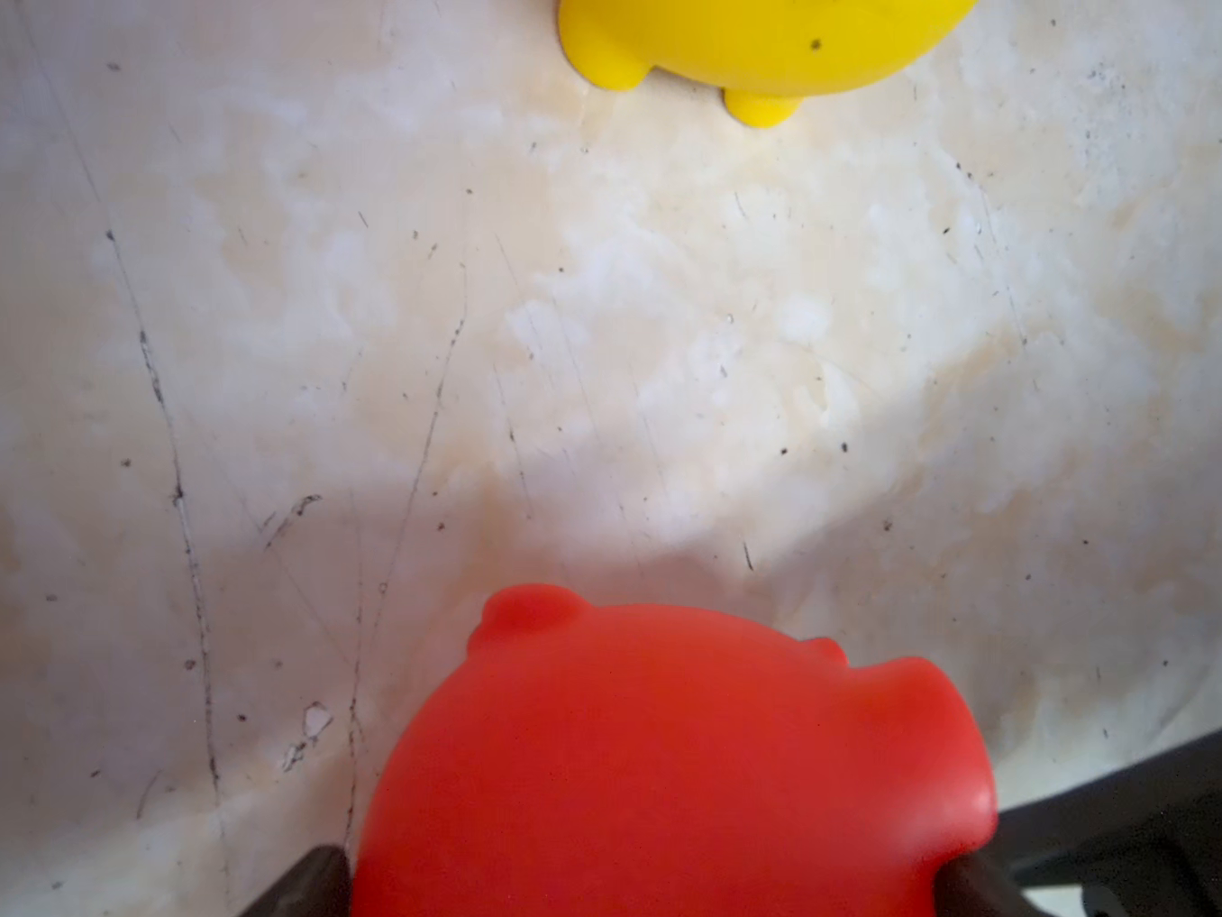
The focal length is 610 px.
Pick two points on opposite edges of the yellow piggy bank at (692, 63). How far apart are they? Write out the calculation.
True size ~ 8.5 cm
Edge pixels: (572, 63), (907, 63)
Apparent size = 907 - 572 = 335 px
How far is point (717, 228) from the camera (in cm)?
17.9
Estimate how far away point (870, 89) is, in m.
0.198
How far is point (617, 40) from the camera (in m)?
0.153
